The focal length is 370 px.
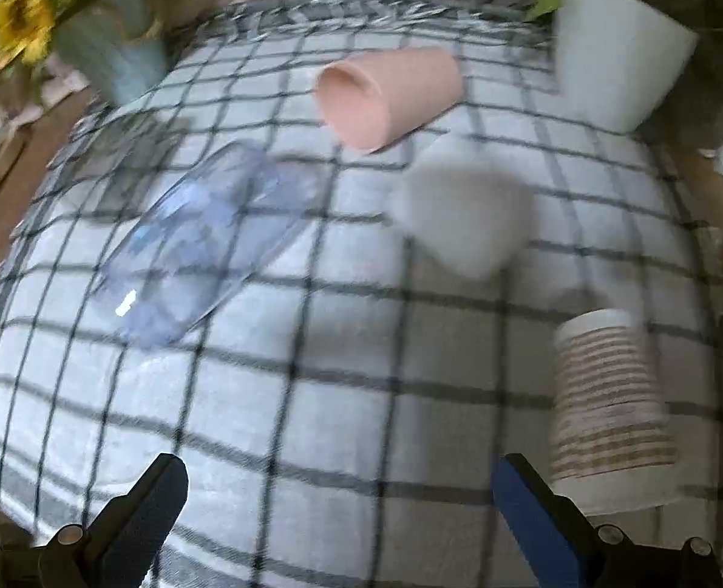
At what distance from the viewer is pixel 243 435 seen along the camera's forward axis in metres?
0.18

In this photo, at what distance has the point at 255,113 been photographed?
310 mm

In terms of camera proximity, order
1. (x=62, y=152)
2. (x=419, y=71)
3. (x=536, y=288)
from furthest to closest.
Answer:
(x=62, y=152)
(x=419, y=71)
(x=536, y=288)

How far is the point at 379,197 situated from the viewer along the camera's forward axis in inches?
9.79

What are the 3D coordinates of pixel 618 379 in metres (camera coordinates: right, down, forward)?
(0.117, 0.033, 0.136)

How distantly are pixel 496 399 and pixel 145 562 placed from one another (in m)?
0.17

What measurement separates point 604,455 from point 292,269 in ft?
0.64

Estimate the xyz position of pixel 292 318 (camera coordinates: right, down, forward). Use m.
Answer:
(-0.039, 0.014, 0.210)

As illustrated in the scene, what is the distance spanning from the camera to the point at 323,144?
279 mm

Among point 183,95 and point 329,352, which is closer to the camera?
point 329,352

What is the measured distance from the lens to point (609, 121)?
289 millimetres

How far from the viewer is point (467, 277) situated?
0.711ft

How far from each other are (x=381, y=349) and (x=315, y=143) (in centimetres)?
17.8

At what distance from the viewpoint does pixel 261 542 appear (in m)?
0.15

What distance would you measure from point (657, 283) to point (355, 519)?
0.26 meters

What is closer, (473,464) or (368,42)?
(473,464)

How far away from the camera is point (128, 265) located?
0.16 m

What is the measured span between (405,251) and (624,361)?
0.14 m

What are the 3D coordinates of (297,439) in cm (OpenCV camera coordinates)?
(-3.2, 7.4, 17.8)

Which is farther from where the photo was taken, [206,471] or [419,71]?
[419,71]

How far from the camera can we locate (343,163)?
0.27m

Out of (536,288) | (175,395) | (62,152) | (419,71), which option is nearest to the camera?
(175,395)

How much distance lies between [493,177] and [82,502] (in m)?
0.31
